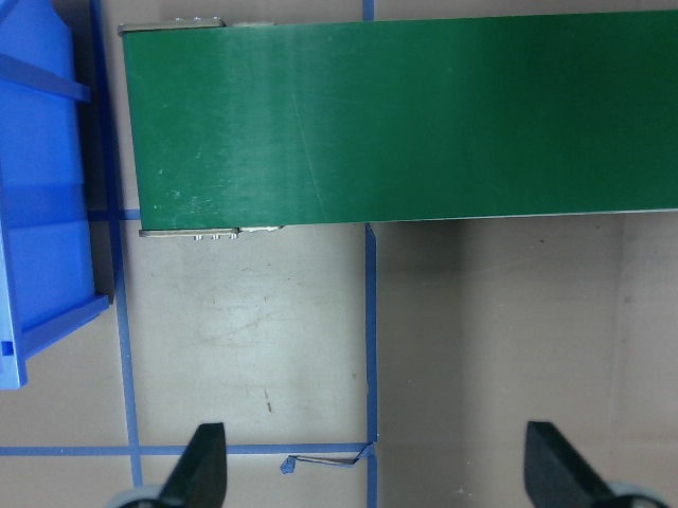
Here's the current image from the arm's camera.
Q1. Give the depth of point 335,489 relative to the camera.
[A] 50.1cm [B] 24.4cm
A1. A

Q2. Which one is more in the foreground, point 145,295 or point 150,101?
[A] point 150,101 [B] point 145,295
A2. A

Q3. Is point 493,275 or point 527,94 the nearer one?
[A] point 527,94 [B] point 493,275
A3. A

Q4. Taking depth into account, what's the distance between point 256,16 and point 145,295?
[A] 120.4cm [B] 27.6cm [C] 45.1cm [D] 73.7cm
A4. B

